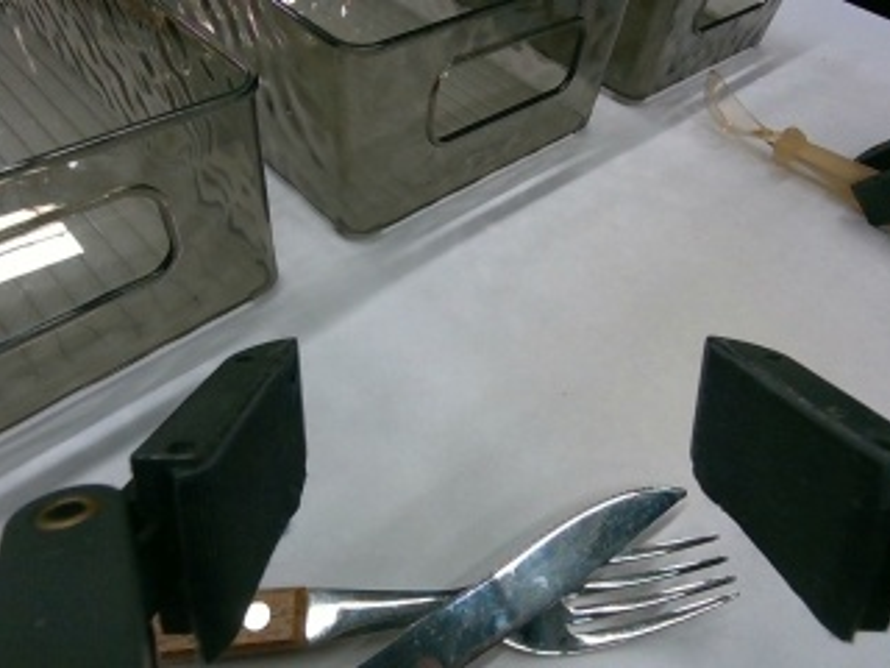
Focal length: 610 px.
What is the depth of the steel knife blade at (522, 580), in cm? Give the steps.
Actual size ≈ 1.4 cm
Edge pixels: (510, 562), (543, 610)
Apparent size = √((543 - 510)² + (610 - 562)²) = 58 px
Depth = focal length × actual size / apparent size = 610 × 1.4 / 58 = 14.7 cm
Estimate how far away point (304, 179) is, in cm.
23.5
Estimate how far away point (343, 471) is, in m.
0.17
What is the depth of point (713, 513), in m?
0.18
